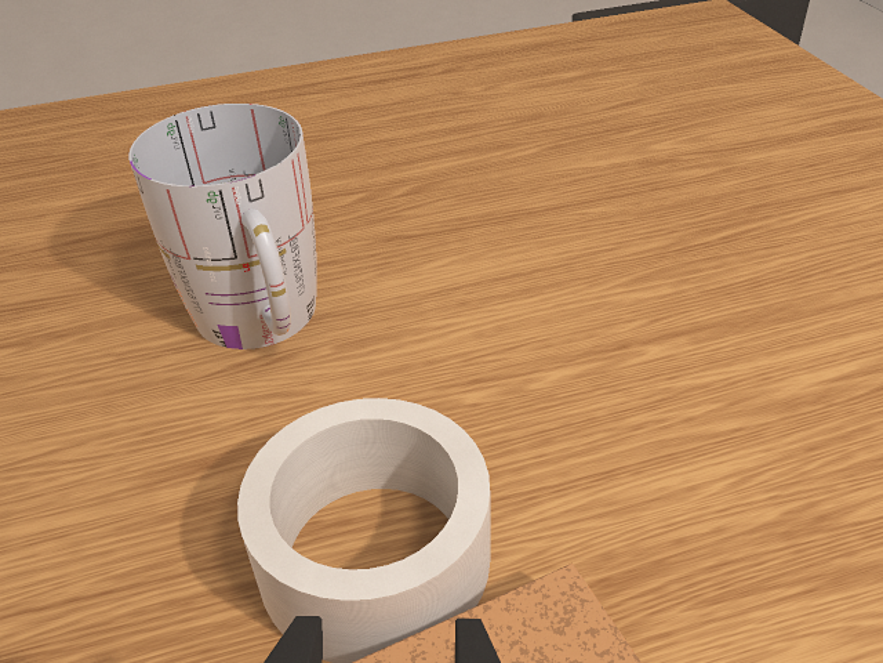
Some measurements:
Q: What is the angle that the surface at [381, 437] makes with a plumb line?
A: 0 degrees
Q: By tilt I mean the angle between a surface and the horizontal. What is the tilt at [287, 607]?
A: 90 degrees
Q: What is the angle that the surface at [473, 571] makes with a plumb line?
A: 0 degrees
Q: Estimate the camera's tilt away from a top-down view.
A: 49 degrees
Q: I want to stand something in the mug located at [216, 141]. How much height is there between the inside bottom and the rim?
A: 10.4 centimeters
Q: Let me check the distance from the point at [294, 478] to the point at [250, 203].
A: 13.8 centimeters
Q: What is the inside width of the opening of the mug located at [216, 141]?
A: 8.6 centimeters
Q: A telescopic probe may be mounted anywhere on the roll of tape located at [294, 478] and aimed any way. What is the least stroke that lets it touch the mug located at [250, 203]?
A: 7.1 centimeters
